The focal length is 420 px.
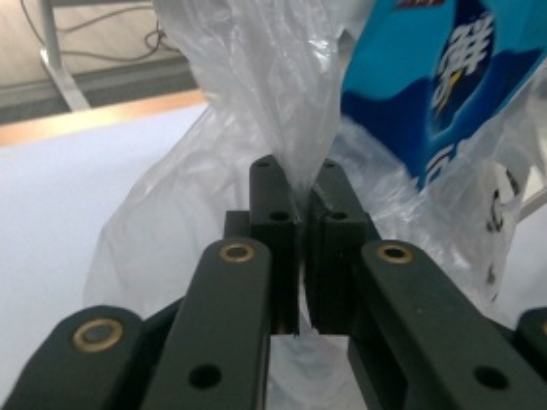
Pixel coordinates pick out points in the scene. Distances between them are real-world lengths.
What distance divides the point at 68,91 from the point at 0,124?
0.866 ft

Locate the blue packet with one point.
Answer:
[457,62]

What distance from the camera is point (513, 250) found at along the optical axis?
1.388 ft

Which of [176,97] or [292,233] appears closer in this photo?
[292,233]

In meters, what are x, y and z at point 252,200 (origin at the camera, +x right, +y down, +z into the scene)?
(-0.005, -0.001, 0.095)

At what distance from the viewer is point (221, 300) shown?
0.212 ft

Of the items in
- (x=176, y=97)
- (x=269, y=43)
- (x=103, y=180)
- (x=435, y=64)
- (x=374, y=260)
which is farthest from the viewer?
(x=176, y=97)

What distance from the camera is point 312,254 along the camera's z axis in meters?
0.093

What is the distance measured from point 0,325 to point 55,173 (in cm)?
15.6

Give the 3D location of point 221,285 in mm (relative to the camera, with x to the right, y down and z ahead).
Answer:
(-9, 13, 68)

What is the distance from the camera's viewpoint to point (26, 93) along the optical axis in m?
1.516

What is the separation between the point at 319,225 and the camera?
0.087 meters

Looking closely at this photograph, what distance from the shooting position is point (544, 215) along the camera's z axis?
0.473m

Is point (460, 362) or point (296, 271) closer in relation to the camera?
point (460, 362)

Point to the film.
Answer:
(294, 175)

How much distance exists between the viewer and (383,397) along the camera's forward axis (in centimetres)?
7.1

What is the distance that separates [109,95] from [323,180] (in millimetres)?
1694

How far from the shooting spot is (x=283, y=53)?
108 millimetres

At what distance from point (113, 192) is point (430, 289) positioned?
0.352 metres
